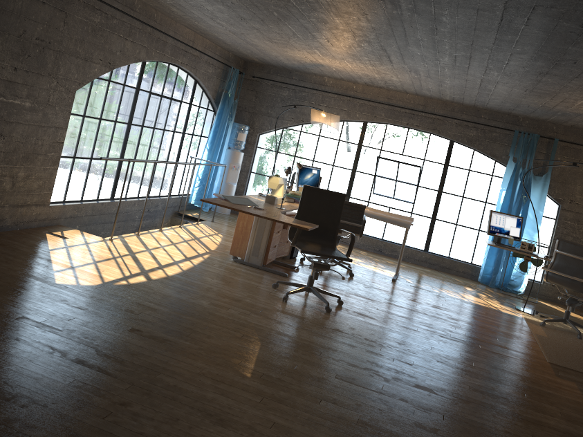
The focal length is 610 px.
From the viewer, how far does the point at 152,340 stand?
3842 millimetres

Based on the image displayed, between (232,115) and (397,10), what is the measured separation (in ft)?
17.4

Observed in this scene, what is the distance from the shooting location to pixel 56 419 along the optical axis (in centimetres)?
270

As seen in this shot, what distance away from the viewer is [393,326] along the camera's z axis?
557 centimetres

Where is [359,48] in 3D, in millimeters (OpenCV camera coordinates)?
(722, -1805, 6333)

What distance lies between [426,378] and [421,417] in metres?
0.71

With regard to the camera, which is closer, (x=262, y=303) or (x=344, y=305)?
(x=262, y=303)

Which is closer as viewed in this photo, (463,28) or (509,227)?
(463,28)

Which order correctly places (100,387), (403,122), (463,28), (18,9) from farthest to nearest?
(403,122) > (18,9) > (463,28) > (100,387)

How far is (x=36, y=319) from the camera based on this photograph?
3709 mm

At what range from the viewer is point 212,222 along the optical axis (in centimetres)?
872

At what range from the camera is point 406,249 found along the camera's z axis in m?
9.49

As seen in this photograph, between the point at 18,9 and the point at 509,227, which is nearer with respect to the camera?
the point at 18,9

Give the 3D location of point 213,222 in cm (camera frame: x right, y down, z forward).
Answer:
(-111, 6, 873)

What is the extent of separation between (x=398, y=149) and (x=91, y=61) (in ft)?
59.1

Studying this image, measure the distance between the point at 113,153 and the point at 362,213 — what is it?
89.6 ft

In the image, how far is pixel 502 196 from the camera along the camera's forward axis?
8.97 meters

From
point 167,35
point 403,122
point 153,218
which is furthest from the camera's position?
point 403,122

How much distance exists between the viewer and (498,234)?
7675 mm

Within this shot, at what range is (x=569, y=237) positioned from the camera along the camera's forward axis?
8900 mm

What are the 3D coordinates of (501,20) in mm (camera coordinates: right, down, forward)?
(1432, -1348, 4061)

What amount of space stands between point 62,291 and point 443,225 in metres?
16.7

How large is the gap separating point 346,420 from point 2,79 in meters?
3.79
